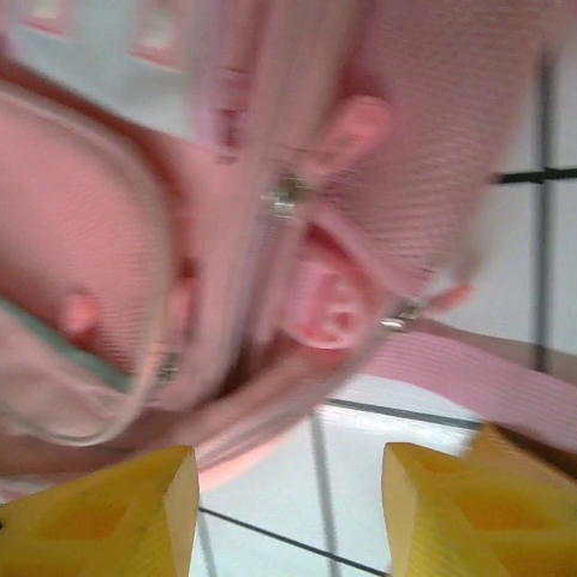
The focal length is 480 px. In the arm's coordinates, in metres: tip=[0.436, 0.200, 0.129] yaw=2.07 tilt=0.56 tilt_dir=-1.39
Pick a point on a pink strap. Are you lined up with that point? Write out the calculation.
Pink strap: at (575, 420)
Going straight down, the gripper lands at: (434, 304)
Gap right in the image ≈ 0.054 m
Gap up in the image ≈ -0.037 m
Image right, in the arm's axes = (cos(yaw), sin(yaw)) = (cos(2.07), sin(2.07)) = (-0.479, 0.878)
Image up, in the arm's axes = (-sin(yaw), cos(yaw)) = (-0.878, -0.479)
Move = gap right · image right + gap up · image up = 0.054 · (-0.479, 0.878) + (-0.037) · (-0.878, -0.479) = (0.007, 0.065) m
New position = tip + move = (0.436, 0.200) + (0.007, 0.065) = (0.443, 0.265) m
Distance to move = √(0.007² + 0.065²) = 0.065 m
Lined up (within 0.02 m)? 0.065 ≥ 0.02, so no
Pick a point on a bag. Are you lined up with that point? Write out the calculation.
Bag: at (174, 210)
Going straight down, the gripper lands at: (434, 304)
Gap right in the image ≈ -0.079 m
Gap up in the image ≈ 0.039 m
Image right, in the arm's axes = (cos(yaw), sin(yaw)) = (cos(2.07), sin(2.07)) = (-0.479, 0.878)
Image up, in the arm's axes = (-sin(yaw), cos(yaw)) = (-0.878, -0.479)
Move = gap right · image right + gap up · image up = -0.079 · (-0.479, 0.878) + 0.039 · (-0.878, -0.479) = (0.004, -0.088) m
New position = tip + move = (0.436, 0.200) + (0.004, -0.088) = (0.440, 0.112) m
Distance to move = √(0.004² + (-0.088)²) = 0.088 m
Lined up (within 0.02 m)? 0.088 ≥ 0.02, so no
